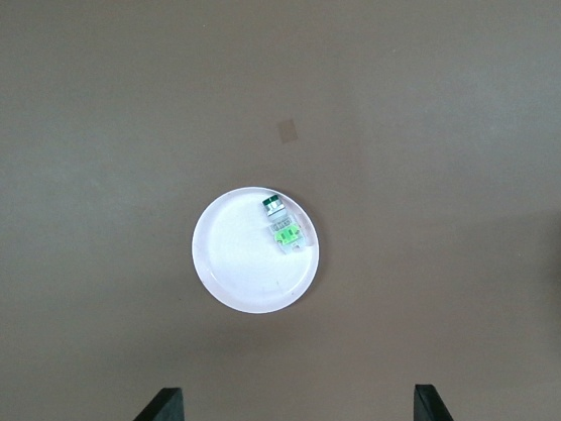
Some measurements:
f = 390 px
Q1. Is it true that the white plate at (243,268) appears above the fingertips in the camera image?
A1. Yes

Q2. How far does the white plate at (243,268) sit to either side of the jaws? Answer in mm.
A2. Left 113 millimeters

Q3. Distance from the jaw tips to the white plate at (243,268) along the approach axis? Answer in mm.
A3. Approximately 420 millimeters

